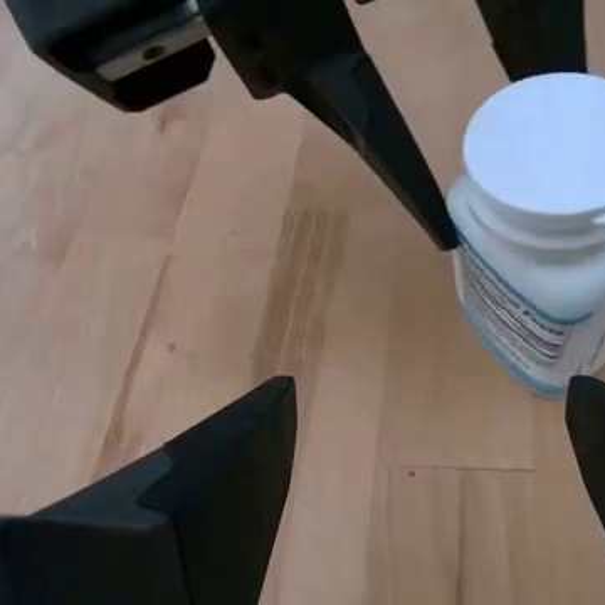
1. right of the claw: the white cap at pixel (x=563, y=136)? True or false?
true
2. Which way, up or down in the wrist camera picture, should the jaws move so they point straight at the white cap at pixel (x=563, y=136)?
up
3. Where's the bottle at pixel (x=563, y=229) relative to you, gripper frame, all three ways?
right 0.025 metres, then up 0.034 metres, then forward 0.007 metres
